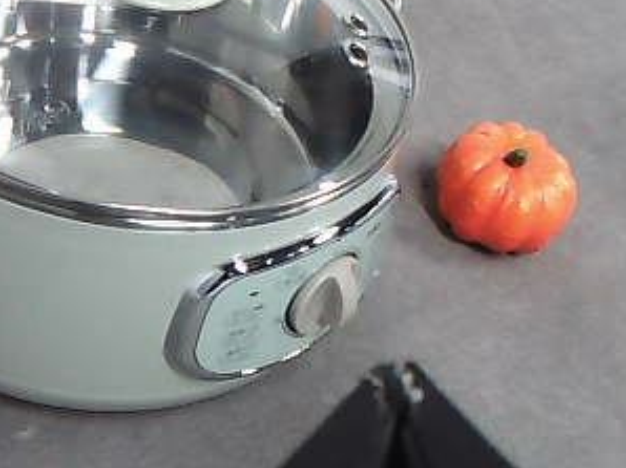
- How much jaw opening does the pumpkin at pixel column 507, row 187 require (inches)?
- approx. 3.3 inches
